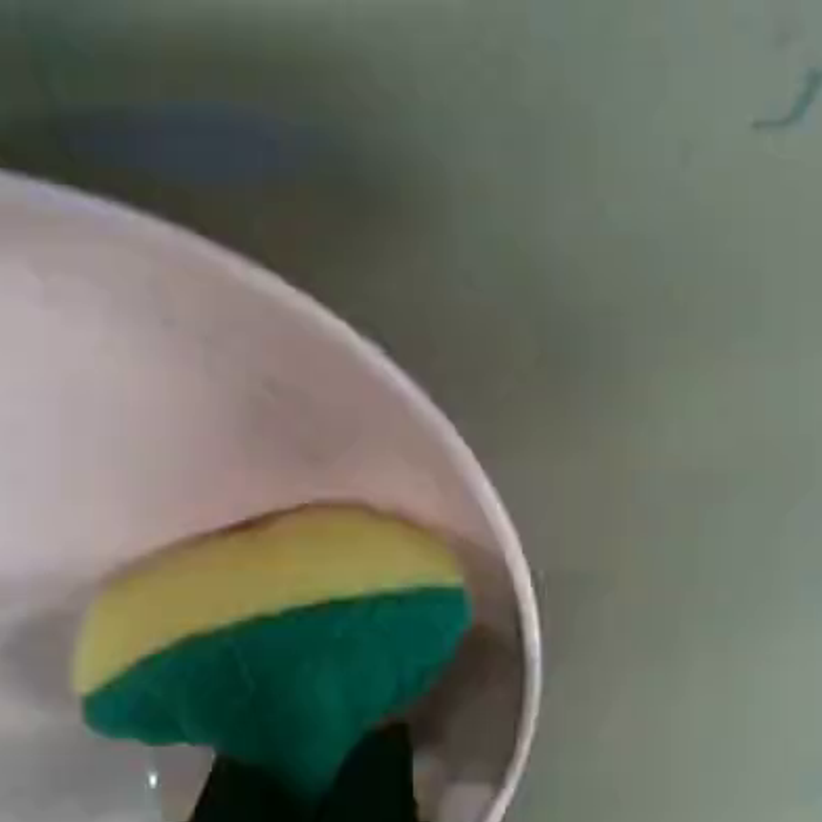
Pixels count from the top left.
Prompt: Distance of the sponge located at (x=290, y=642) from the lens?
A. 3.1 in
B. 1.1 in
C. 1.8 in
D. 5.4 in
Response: D

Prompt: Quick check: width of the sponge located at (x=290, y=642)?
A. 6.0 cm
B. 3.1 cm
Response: A

